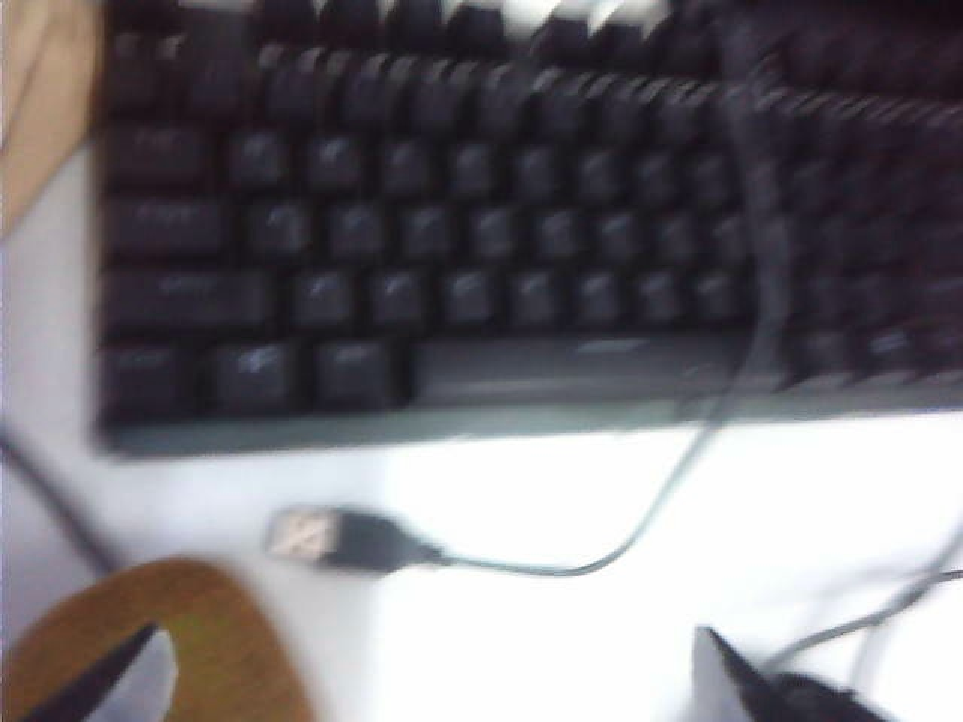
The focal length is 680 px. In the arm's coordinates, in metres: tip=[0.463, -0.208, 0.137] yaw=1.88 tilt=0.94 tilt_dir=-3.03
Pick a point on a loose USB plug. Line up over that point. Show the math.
Loose USB plug: at (334, 539)
Spot straight below the gripper: (358, 645)
Gap right in the picture ≈ -0.009 m
Gap up in the picture ≈ 0.026 m
Picture right, in the arm's axes = (cos(yaw), sin(yaw)) = (cos(1.88), sin(1.88)) = (-0.304, 0.953)
Picture up, in the arm's axes = (-sin(yaw), cos(yaw)) = (-0.953, -0.304)
Move = gap right · picture right + gap up · picture up = -0.009 · (-0.304, 0.953) + 0.026 · (-0.953, -0.304) = (-0.022, -0.016) m
New position = tip + move = (0.463, -0.208) + (-0.022, -0.016) = (0.441, -0.224) m
Length of the move = √((-0.022)² + (-0.016)²) = 0.027 m
Lined up before moving (within 0.02 m)? 0.027 ≥ 0.02, so no
